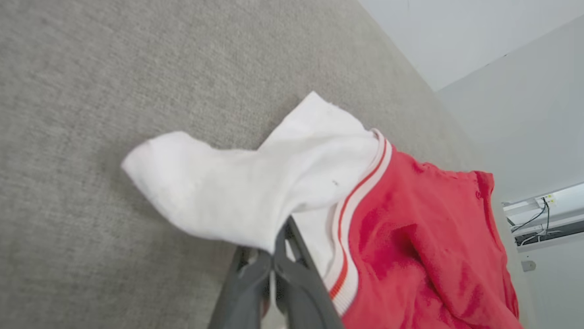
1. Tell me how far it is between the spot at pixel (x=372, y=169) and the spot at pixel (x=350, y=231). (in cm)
3.8 cm.
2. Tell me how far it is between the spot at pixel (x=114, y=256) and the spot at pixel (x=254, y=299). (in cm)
5.5 cm.
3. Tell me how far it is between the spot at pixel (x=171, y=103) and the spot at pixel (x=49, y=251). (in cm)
6.7 cm.
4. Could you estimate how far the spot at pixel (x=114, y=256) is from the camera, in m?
0.098 m.
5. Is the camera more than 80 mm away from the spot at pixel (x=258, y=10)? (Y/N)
Y.
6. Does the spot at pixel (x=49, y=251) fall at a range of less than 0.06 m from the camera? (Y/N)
N.
